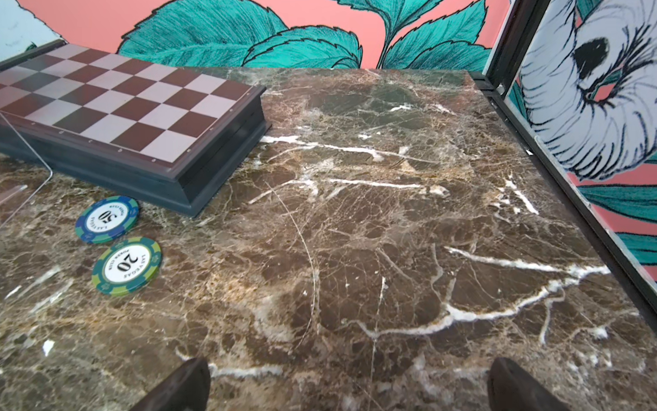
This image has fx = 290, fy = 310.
Could you work out the distance between point 188,150 and point 520,189 in cm? A rough figure will do. Just the number.
Answer:
27
What's the depth to point 188,150 in cm? A rough figure will do. Just the number.
Answer:
21
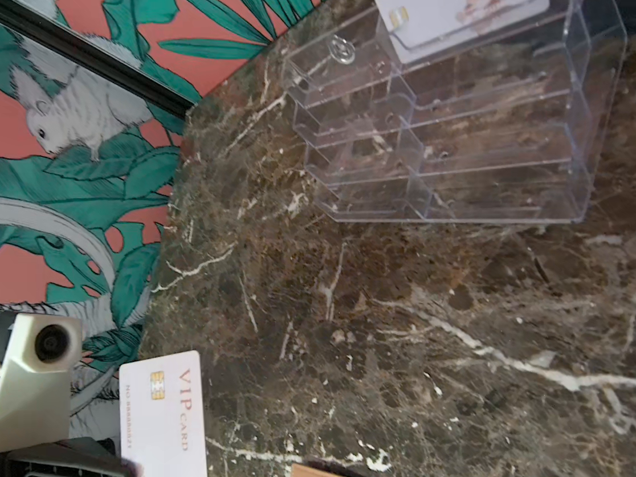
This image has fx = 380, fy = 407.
Could you work out the distance between point 577,213 and point 488,440 in cm? A rough figure will do. Just the number.
Answer:
13
What's the depth to point 488,440 in cm? A rough figure will do. Just the number.
Answer:
24
